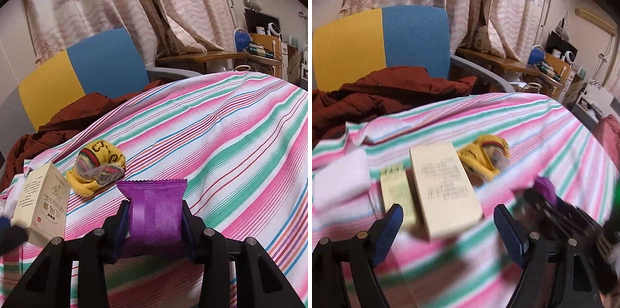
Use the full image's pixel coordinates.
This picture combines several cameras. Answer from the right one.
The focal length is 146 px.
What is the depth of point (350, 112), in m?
0.29
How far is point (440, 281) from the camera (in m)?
0.12
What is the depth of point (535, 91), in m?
0.86
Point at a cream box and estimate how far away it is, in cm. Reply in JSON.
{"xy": [442, 189], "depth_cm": 13.0}
